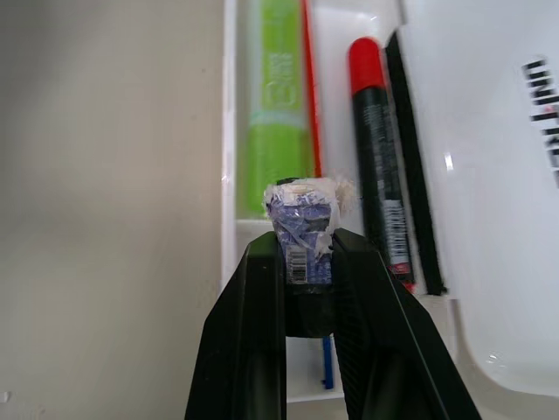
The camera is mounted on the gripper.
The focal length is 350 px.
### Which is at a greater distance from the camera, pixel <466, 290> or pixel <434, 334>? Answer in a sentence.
In terms of distance to the camera, between pixel <466, 290> and pixel <434, 334> the larger belongs to pixel <466, 290>.

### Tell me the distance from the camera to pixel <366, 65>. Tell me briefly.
The range from the camera to pixel <366, 65> is 0.160 metres.

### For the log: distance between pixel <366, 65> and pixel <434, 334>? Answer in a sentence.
Measured point to point, pixel <366, 65> and pixel <434, 334> are 0.134 metres apart.

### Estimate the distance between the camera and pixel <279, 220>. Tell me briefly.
From the lens, pixel <279, 220> is about 0.085 metres away.

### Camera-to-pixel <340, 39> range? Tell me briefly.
The camera's distance to pixel <340, 39> comes out to 0.180 metres.

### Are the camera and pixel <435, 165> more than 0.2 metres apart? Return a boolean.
False

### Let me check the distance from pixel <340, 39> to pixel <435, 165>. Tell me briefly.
The Euclidean distance from pixel <340, 39> to pixel <435, 165> measures 0.084 metres.

